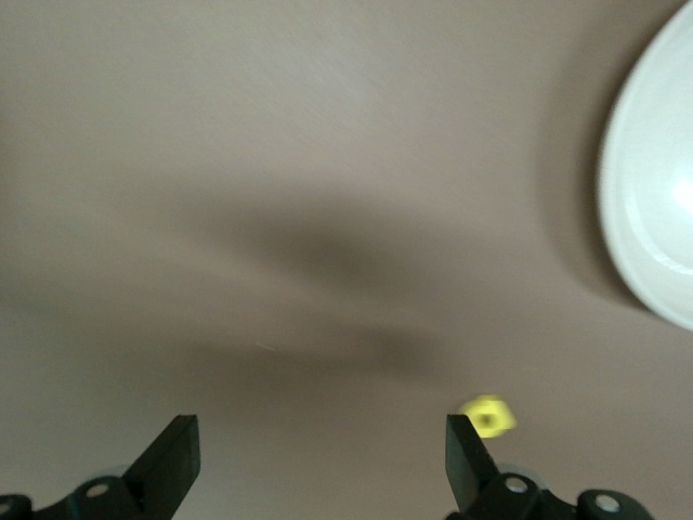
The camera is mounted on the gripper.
[INFO] distance from camera to pixel (362,237) (metres): 0.24
[INFO] pixel (73,152) to pixel (186,132) straight line (metres): 0.06
[INFO] pale plate pixel: (650,207)
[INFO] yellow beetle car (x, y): Not in frame
